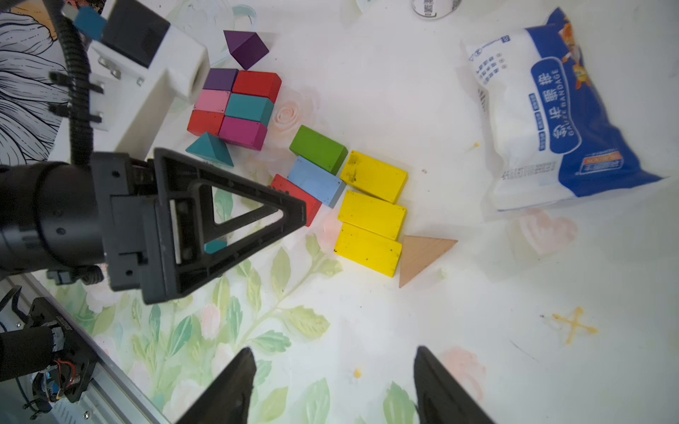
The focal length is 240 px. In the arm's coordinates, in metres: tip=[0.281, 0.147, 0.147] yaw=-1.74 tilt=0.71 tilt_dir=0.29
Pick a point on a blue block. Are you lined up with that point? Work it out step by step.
Blue block: pixel (315, 179)
Where the gripper would land, going straight down: (387, 303)
Error right in the image ≈ -0.069 m
Error up in the image ≈ 0.117 m
Image right, in the arm's axes = (cos(yaw), sin(yaw)) = (cos(-1.74), sin(-1.74)) = (-0.168, -0.986)
Image up, in the arm's axes = (-sin(yaw), cos(yaw)) = (0.986, -0.168)
Move = error right × image right + error up × image up = -0.069 × (-0.168, -0.986) + 0.117 × (0.986, -0.168) = (0.127, 0.048) m
Goal = tip + move = (0.281, 0.147) + (0.127, 0.048) = (0.408, 0.195) m
Length of the move = √(0.127² + 0.048²) = 0.136 m
Lined up (within 0.02 m)? 0.136 ≥ 0.02, so no
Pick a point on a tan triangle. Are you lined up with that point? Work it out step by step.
Tan triangle: pixel (423, 257)
Where the gripper would land, going straight down: (387, 303)
Error right in the image ≈ 0.034 m
Error up in the image ≈ 0.040 m
Image right, in the arm's axes = (cos(yaw), sin(yaw)) = (cos(-1.74), sin(-1.74)) = (-0.168, -0.986)
Image up, in the arm's axes = (-sin(yaw), cos(yaw)) = (0.986, -0.168)
Move = error right × image right + error up × image up = 0.034 × (-0.168, -0.986) + 0.040 × (0.986, -0.168) = (0.034, -0.040) m
Goal = tip + move = (0.281, 0.147) + (0.034, -0.040) = (0.315, 0.107) m
Length of the move = √(0.034² + (-0.040)²) = 0.052 m
Lined up (within 0.02 m)? 0.052 ≥ 0.02, so no
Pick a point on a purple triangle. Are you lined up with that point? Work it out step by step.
Purple triangle: pixel (244, 48)
Where the gripper would land, going straight down: (387, 303)
Error right in the image ≈ -0.166 m
Error up in the image ≈ 0.286 m
Image right, in the arm's axes = (cos(yaw), sin(yaw)) = (cos(-1.74), sin(-1.74)) = (-0.168, -0.986)
Image up, in the arm's axes = (-sin(yaw), cos(yaw)) = (0.986, -0.168)
Move = error right × image right + error up × image up = -0.166 × (-0.168, -0.986) + 0.286 × (0.986, -0.168) = (0.310, 0.116) m
Goal = tip + move = (0.281, 0.147) + (0.310, 0.116) = (0.591, 0.263) m
Length of the move = √(0.310² + 0.116²) = 0.331 m
Lined up (within 0.02 m)? 0.331 ≥ 0.02, so no
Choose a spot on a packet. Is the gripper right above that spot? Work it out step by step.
Packet: pixel (550, 121)
Where the gripper would land, going straight down: (387, 303)
Error right in the image ≈ 0.125 m
Error up in the image ≈ 0.130 m
Image right, in the arm's axes = (cos(yaw), sin(yaw)) = (cos(-1.74), sin(-1.74)) = (-0.168, -0.986)
Image up, in the arm's axes = (-sin(yaw), cos(yaw)) = (0.986, -0.168)
Move = error right × image right + error up × image up = 0.125 × (-0.168, -0.986) + 0.130 × (0.986, -0.168) = (0.107, -0.145) m
Goal = tip + move = (0.281, 0.147) + (0.107, -0.145) = (0.388, 0.002) m
Length of the move = √(0.107² + (-0.145)²) = 0.180 m
Lined up (within 0.02 m)? 0.180 ≥ 0.02, so no
